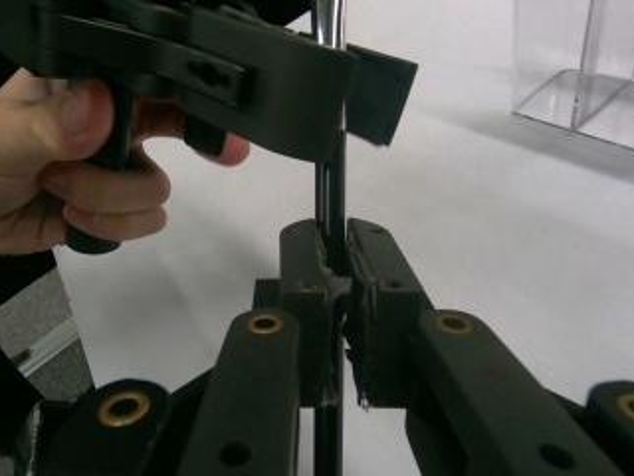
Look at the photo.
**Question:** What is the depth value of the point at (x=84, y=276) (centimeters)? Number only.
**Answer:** 31.2

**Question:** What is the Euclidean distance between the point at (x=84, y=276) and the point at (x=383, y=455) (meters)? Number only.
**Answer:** 0.248

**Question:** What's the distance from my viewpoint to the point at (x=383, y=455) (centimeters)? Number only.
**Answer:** 18.1

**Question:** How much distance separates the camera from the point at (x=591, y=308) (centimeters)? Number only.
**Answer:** 19.7

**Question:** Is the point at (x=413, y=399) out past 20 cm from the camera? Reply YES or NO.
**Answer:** NO.

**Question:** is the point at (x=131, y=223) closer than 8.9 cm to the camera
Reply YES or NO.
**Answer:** NO.

